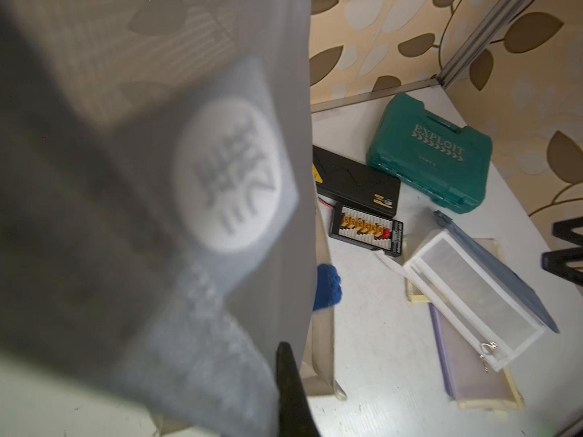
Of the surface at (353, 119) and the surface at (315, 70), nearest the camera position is the surface at (315, 70).
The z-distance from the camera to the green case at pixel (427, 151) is 52.9 cm.
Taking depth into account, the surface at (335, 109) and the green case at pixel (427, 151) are 21.8 cm apart.
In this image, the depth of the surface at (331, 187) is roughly 49.2 cm.
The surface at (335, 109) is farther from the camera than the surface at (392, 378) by 16.6 cm.
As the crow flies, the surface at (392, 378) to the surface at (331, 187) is 33.0 cm.
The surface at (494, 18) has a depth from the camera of 58.2 cm.
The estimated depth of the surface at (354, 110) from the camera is 60.1 cm.
